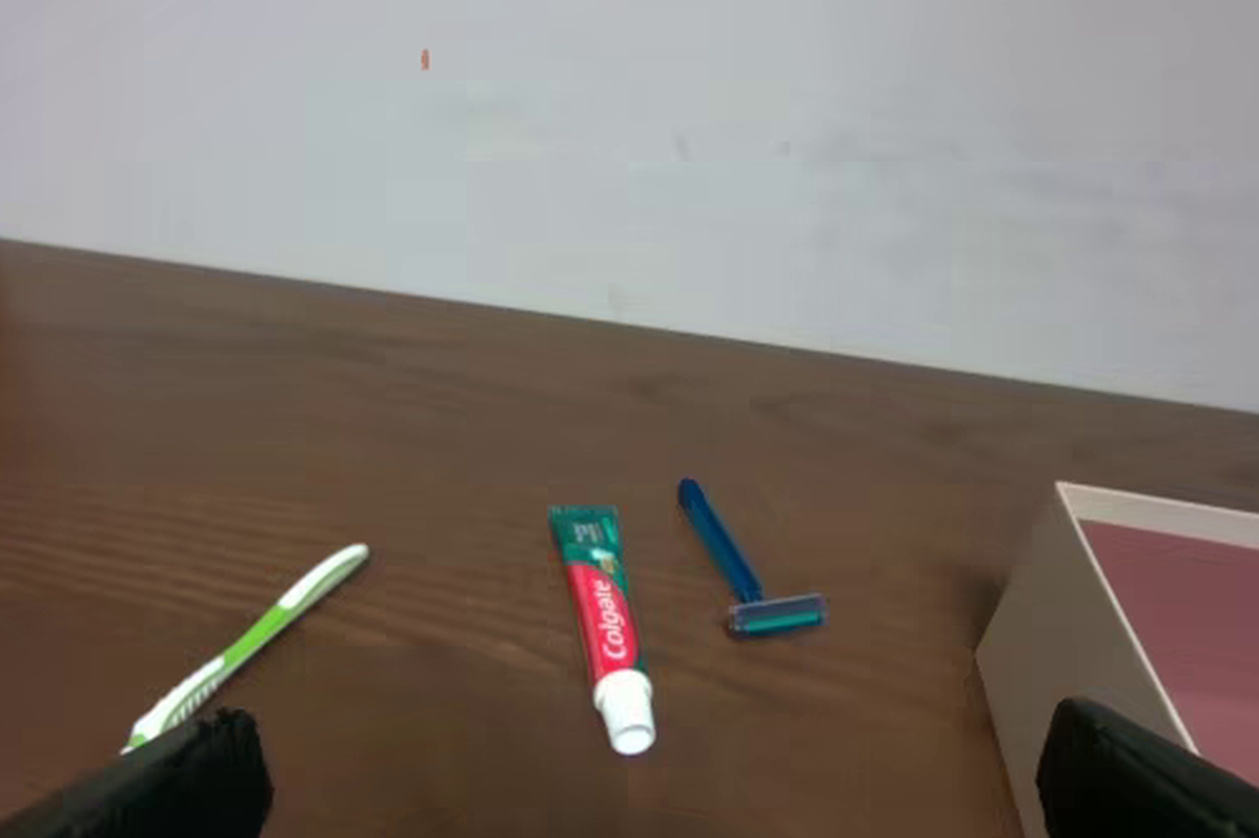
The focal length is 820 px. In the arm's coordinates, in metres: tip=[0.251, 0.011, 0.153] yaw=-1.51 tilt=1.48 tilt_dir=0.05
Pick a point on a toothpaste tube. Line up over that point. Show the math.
Toothpaste tube: pixel (606, 629)
Where the gripper would land: below the image
Offset right in the image ≈ 0.008 m
Offset up in the image ≈ 0.178 m
Image right, in the arm's axes = (cos(yaw), sin(yaw)) = (cos(-1.51), sin(-1.51)) = (0.061, -0.998)
Image up, in the arm's axes = (-sin(yaw), cos(yaw)) = (0.998, 0.061)
Move = offset right × image right + offset up × image up = 0.008 × (0.061, -0.998) + 0.178 × (0.998, 0.061) = (0.178, 0.003) m
Goal = tip + move = (0.251, 0.011) + (0.178, 0.003) = (0.429, 0.014) m
Distance to move = √(0.178² + 0.003²) = 0.178 m
Lined up before the move (within 0.02 m)? 0.178 ≥ 0.02, so no
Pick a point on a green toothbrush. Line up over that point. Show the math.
Green toothbrush: pixel (253, 649)
Where the gripper would land: below the image
Offset right in the image ≈ -0.126 m
Offset up in the image ≈ 0.163 m
Image right, in the arm's axes = (cos(yaw), sin(yaw)) = (cos(-1.51), sin(-1.51)) = (0.061, -0.998)
Image up, in the arm's axes = (-sin(yaw), cos(yaw)) = (0.998, 0.061)
Move = offset right × image right + offset up × image up = -0.126 × (0.061, -0.998) + 0.163 × (0.998, 0.061) = (0.155, 0.136) m
Goal = tip + move = (0.251, 0.011) + (0.155, 0.136) = (0.406, 0.147) m
Distance to move = √(0.155² + 0.136²) = 0.206 m
Lined up before the move (within 0.02 m)? 0.206 ≥ 0.02, so no
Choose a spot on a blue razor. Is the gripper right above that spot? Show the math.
Blue razor: pixel (735, 561)
Where the gripper would land: below the image
Offset right in the image ≈ 0.066 m
Offset up in the image ≈ 0.236 m
Image right, in the arm's axes = (cos(yaw), sin(yaw)) = (cos(-1.51), sin(-1.51)) = (0.061, -0.998)
Image up, in the arm's axes = (-sin(yaw), cos(yaw)) = (0.998, 0.061)
Move = offset right × image right + offset up × image up = 0.066 × (0.061, -0.998) + 0.236 × (0.998, 0.061) = (0.240, -0.051) m
Goal = tip + move = (0.251, 0.011) + (0.240, -0.051) = (0.491, -0.040) m
Distance to move = √(0.240² + (-0.051)²) = 0.245 m
Lined up (within 0.02 m)? 0.245 ≥ 0.02, so no
